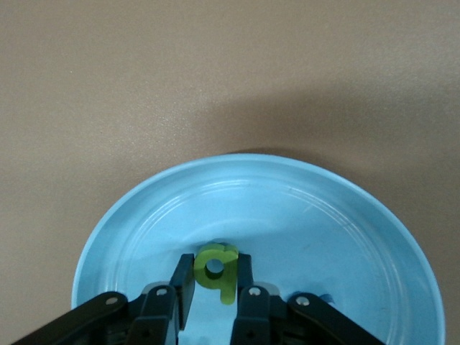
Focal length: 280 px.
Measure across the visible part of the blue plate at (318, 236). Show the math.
Real size ≈ 16.5 cm
Opposite edges: (99, 222), (427, 261)
Apparent size = √((427 − 99)² + (261 − 222)²) = 330 px
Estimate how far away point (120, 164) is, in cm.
16.9
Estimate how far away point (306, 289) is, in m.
0.166
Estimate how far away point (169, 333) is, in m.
0.091
